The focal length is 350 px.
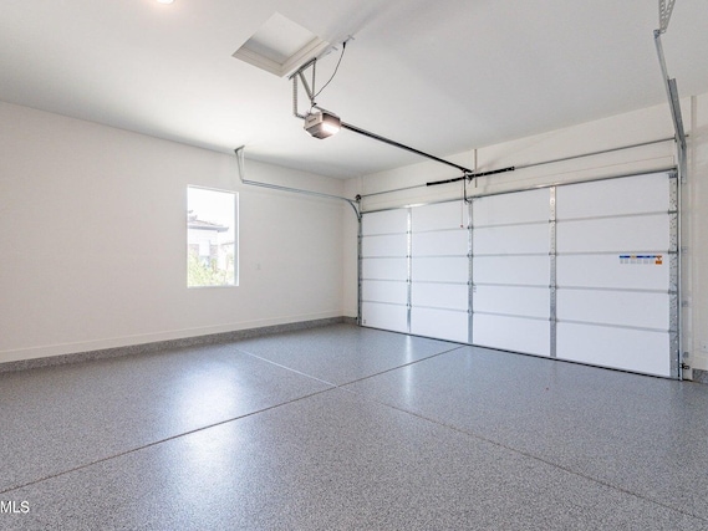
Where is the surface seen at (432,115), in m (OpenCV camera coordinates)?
(0.93, -1.80, 4.22)

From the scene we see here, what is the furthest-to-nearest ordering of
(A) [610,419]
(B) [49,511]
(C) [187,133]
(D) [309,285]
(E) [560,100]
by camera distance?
(D) [309,285]
(C) [187,133]
(E) [560,100]
(A) [610,419]
(B) [49,511]

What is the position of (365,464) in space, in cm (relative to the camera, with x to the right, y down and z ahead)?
(6, 122, 213)

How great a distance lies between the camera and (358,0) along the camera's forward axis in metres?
2.36

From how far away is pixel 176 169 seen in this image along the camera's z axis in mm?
5070

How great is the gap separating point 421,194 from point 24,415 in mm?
5798

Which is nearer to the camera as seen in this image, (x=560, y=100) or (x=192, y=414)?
(x=192, y=414)

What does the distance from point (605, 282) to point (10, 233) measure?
703cm

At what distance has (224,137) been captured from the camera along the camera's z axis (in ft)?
16.0

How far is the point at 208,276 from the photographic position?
5522 millimetres

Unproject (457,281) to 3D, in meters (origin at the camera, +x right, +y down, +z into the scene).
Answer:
(1.66, 0.27, 5.75)

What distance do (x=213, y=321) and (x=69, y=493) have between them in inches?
149

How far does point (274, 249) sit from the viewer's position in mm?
6300

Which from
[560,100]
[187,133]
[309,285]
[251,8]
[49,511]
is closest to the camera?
[49,511]

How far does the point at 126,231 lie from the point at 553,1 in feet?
16.8

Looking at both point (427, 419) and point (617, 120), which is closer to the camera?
point (427, 419)

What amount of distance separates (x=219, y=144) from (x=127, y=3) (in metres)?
2.90

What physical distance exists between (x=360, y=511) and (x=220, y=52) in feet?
11.3

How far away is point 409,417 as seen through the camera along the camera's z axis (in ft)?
9.29

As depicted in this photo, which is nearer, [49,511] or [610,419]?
[49,511]

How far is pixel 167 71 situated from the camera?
10.4 ft

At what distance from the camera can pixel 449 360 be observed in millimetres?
4646

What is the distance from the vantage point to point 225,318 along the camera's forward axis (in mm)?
5612
